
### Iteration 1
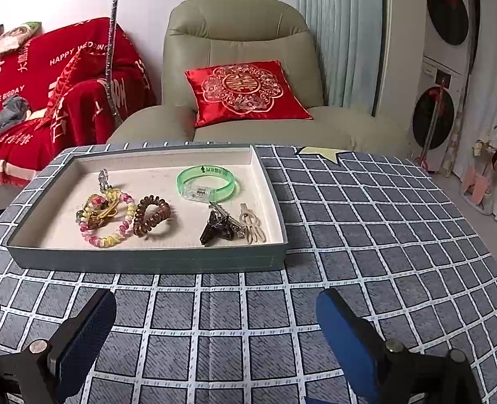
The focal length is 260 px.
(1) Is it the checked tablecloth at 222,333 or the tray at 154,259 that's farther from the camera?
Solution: tray
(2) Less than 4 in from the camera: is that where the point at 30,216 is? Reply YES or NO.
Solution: NO.
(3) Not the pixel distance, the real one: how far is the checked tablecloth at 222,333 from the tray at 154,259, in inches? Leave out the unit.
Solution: 3.4
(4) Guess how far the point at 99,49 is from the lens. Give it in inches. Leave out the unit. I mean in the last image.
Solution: 43.8
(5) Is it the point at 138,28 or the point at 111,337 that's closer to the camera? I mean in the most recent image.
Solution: point at 111,337

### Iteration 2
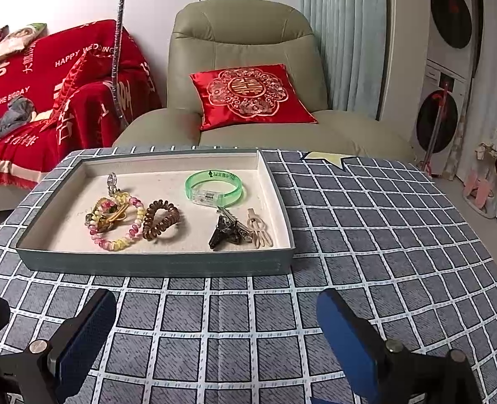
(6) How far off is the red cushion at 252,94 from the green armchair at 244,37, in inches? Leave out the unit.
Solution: 17.5
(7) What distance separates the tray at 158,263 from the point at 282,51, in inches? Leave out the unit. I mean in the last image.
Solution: 48.9
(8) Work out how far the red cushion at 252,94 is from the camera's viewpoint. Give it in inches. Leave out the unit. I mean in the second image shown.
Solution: 35.9
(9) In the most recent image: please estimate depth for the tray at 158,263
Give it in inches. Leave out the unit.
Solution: 8.5
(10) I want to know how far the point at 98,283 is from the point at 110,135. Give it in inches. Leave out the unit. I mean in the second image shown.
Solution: 29.2
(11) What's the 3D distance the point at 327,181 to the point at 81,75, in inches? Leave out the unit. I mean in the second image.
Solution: 39.2
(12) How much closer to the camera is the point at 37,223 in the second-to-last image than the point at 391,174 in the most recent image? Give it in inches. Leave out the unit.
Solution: 8.0
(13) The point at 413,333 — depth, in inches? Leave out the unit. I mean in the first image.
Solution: 7.2
